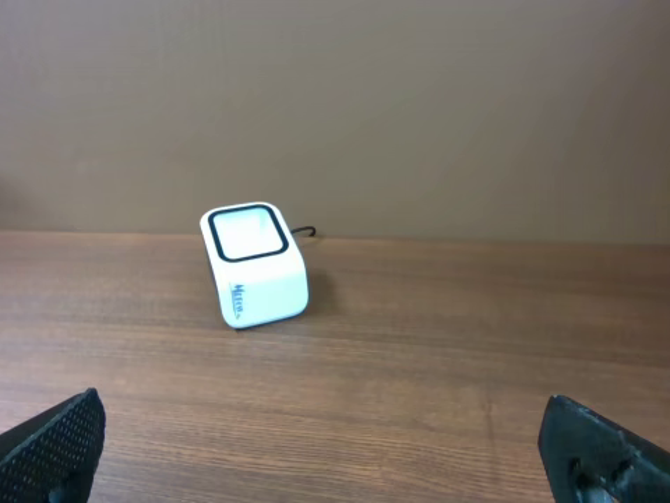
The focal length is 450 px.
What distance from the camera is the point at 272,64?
55.0 centimetres

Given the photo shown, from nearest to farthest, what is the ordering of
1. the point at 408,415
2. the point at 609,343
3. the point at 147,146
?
the point at 408,415 → the point at 609,343 → the point at 147,146

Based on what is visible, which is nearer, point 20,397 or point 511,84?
point 20,397

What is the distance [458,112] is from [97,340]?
47.3cm

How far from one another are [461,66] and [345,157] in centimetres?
17.3

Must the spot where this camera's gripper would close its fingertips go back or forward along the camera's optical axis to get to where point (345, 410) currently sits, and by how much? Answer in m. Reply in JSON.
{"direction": "forward", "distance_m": 0.255}

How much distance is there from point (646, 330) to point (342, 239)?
1.184 ft

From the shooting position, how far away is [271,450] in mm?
316

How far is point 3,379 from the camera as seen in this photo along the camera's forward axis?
387 mm

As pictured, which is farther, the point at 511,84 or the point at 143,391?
the point at 511,84

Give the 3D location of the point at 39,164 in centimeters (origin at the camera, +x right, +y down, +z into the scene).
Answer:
(-43.6, -12.9, 65.0)

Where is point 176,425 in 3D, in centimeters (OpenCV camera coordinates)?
(-12.0, 13.1, 33.7)

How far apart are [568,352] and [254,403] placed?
277mm

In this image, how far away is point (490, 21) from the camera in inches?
19.71

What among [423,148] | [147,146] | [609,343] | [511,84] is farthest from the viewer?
[147,146]

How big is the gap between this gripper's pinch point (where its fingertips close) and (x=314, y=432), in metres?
0.255

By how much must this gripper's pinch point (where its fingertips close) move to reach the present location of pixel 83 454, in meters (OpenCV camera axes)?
(-0.046, 0.005, -0.009)

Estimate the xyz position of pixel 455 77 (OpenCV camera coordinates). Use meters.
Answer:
(0.141, -0.203, 0.531)

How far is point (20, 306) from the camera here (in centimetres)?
49.9

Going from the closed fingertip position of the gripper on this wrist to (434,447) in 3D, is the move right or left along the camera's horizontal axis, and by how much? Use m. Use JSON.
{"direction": "right", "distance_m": 0.072}

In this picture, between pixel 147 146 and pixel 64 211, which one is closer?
pixel 147 146

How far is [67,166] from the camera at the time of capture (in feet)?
2.123

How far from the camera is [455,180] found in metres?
0.586

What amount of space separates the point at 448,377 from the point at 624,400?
13.2 cm

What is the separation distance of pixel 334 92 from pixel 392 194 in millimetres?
151

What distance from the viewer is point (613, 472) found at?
73 mm

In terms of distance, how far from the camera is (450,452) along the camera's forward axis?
1.029 feet
